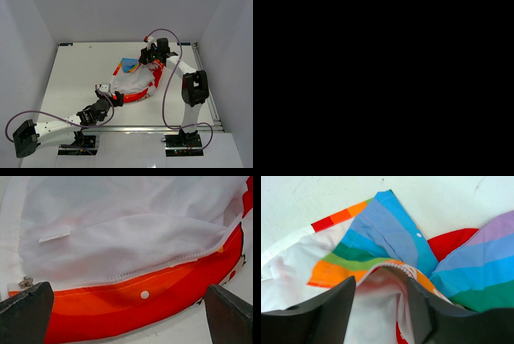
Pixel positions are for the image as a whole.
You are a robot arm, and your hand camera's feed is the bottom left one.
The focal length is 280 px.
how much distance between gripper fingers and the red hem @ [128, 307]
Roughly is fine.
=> 0.14 metres
